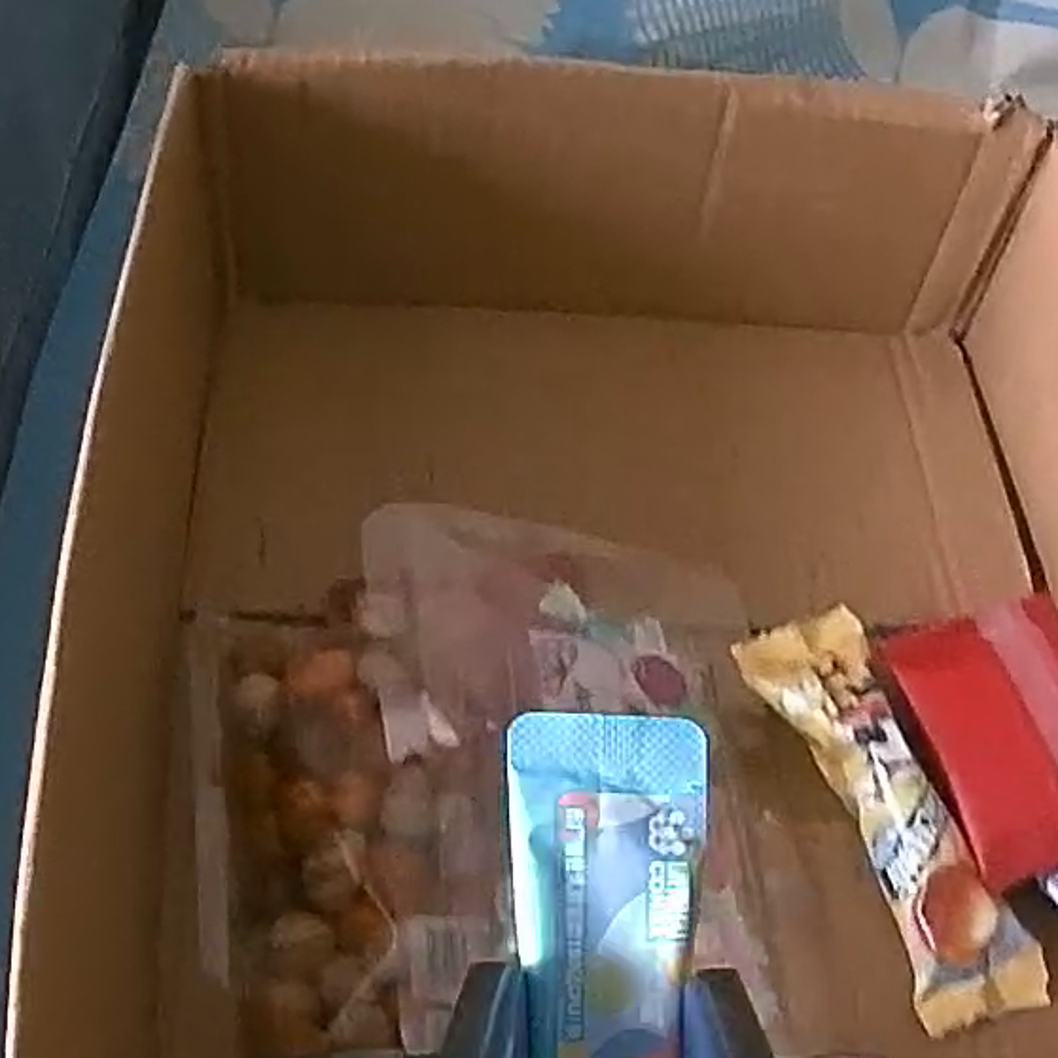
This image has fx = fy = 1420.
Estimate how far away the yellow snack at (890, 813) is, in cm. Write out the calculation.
Physical size ~ 12.1 cm
Opposite edges: (793, 625), (995, 1015)
Size in pixels = sqrt((995 - 793)**2 + (1015 - 625)**2) = 439 px
Depth = focal length * physical size / size in pixels = 1420 * 12.1 / 439 = 39.1 cm
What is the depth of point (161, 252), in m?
0.369
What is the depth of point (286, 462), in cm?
43.3
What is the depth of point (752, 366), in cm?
48.3
